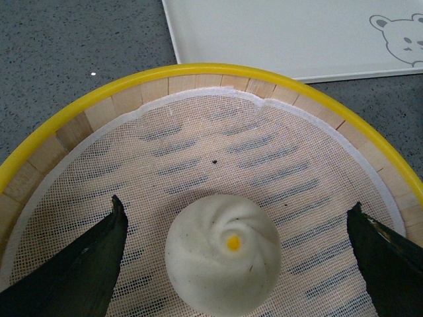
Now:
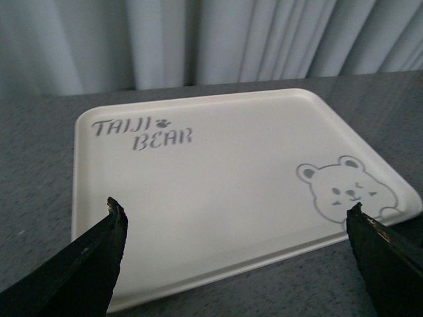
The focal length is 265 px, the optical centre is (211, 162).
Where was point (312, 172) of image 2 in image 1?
[385, 22]
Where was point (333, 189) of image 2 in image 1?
[405, 38]
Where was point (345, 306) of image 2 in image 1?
[410, 117]
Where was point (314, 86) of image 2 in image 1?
out of view
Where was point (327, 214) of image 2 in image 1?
[398, 55]
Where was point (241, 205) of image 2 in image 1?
[318, 37]
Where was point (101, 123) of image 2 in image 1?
out of view
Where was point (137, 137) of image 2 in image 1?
out of view
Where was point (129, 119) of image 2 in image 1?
out of view
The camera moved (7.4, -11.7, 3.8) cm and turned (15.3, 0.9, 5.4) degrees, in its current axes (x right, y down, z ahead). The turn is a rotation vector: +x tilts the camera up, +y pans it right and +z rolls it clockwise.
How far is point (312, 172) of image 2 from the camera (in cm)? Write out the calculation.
In image 1: (385, 22)
Lens distortion: small
Without the rotation = (385, 22) rotated by (-15.3, -0.9, -5.4) degrees = (353, 90)
Parallax in y = 90 − 172 = -82 px
Pixels from centre = 90 − 162 = -72 px
Depth = (focal length × move down − pixels from centre × move ahead) / parallax = (265 × (-11.7) − (-72) × 3.8) / (-82) = (-3100.5 − (-273.6)) / (-82) = -2826.9 / (-82) = 34.5 cm
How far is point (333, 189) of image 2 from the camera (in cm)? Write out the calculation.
In image 1: (405, 38)
Lens distortion: small
Without the rotation = (405, 38) rotated by (-15.3, -0.9, -5.4) degrees = (374, 102)
Parallax in y = 102 − 189 = -87 px
Pixels from centre = 102 − 162 = -60 px
Depth = (focal length × move down − pixels from centre × move ahead) / parallax = (265 × (-11.7) − (-60) × 3.8) / (-87) = (-3100.5 − (-228)) / (-87) = -2872.5 / (-87) = 33.0 cm
